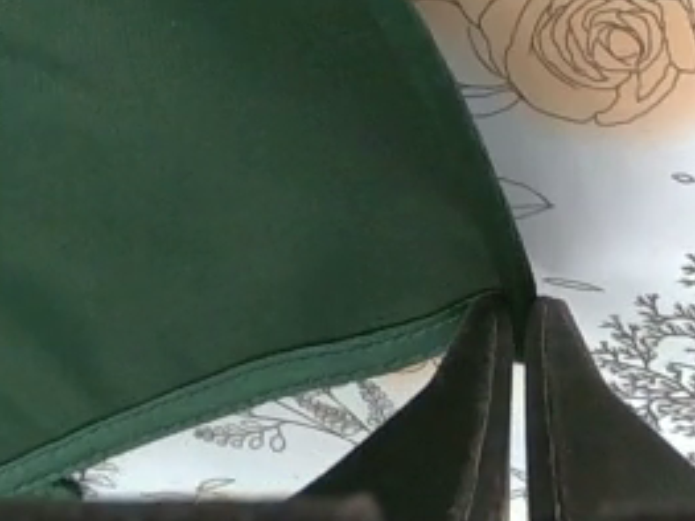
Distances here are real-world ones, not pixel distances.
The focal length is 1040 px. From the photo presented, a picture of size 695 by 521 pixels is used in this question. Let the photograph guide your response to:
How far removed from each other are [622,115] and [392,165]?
3.3 centimetres

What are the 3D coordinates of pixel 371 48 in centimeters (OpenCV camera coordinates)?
(0.3, -2.8, 13.6)

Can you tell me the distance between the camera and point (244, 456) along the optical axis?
0.20m

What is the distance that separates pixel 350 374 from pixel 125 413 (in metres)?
0.04

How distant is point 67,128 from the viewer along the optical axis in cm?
15.5

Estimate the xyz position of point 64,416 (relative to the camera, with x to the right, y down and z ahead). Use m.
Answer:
(-0.050, 0.028, 0.200)

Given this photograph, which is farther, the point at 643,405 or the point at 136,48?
the point at 643,405

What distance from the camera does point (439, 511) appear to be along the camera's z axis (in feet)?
0.25

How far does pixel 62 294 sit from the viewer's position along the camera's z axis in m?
0.18

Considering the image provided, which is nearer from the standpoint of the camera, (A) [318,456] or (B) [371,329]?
(B) [371,329]

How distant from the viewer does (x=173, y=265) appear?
170 mm

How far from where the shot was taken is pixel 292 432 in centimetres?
19.4

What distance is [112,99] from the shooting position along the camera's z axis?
0.493ft

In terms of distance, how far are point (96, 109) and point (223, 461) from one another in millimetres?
79

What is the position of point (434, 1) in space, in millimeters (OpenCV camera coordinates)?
(11, -33, 130)

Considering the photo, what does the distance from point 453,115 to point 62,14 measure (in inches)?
2.08

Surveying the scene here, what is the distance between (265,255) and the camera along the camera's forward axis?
16.5 cm

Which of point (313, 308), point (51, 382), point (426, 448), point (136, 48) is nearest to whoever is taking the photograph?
point (426, 448)

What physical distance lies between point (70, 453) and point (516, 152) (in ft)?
0.36

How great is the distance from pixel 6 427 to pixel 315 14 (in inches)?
4.29

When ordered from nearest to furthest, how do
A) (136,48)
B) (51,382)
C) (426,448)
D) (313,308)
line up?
(426,448)
(136,48)
(313,308)
(51,382)

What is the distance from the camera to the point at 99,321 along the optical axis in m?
0.18

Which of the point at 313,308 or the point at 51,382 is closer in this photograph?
the point at 313,308
